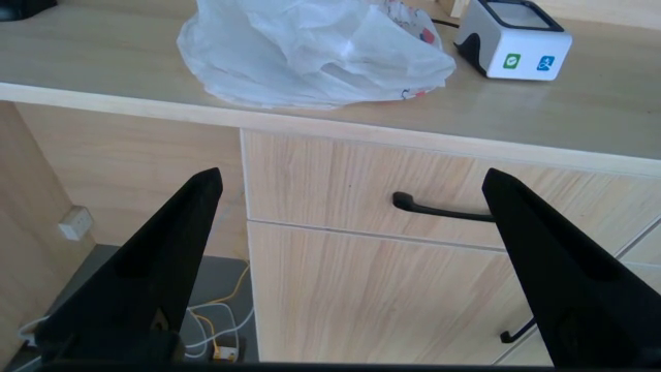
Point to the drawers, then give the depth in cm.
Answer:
(413, 279), 45.7 cm

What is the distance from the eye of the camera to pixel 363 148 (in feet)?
1.011

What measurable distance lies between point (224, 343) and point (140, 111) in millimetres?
981

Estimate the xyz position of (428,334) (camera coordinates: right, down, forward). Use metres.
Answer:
(0.161, 0.236, 0.568)

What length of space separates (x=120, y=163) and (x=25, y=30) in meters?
0.635

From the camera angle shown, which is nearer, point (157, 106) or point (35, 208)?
point (157, 106)

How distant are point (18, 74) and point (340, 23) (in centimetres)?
31.8

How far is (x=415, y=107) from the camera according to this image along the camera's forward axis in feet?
1.076

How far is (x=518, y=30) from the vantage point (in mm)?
378

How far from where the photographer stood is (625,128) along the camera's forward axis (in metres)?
0.350

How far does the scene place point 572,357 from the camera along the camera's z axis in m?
0.080

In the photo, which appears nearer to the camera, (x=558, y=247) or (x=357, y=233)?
(x=558, y=247)

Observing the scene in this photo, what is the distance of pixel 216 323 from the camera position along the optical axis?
1127 mm

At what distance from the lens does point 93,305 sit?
7.0 cm

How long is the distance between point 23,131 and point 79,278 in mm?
557

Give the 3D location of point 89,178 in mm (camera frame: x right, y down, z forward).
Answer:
(-737, -47, 1021)

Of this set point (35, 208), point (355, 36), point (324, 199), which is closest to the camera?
point (355, 36)

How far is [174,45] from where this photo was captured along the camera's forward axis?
40.2cm
